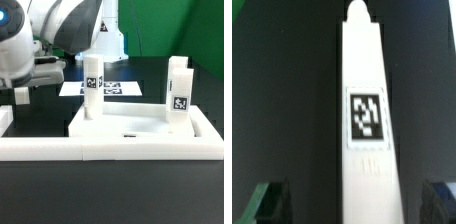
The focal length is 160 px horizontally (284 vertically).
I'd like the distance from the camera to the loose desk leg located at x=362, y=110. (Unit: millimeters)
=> About 100 millimeters from the camera.
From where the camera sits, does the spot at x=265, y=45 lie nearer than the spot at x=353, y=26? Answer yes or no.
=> no
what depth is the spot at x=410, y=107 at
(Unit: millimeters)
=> 141 millimeters or so.
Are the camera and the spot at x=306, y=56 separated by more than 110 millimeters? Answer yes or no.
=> yes
